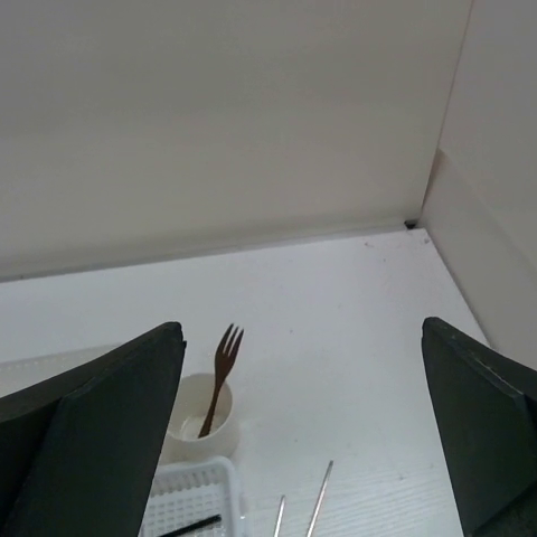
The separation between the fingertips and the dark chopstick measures 39.2 centimetres.
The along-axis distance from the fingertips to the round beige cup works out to 6.6 centimetres.
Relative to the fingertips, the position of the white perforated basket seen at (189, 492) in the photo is lower.
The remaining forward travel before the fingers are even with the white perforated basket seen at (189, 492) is 3.9 centimetres.
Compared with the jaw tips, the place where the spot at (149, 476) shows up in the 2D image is lower.
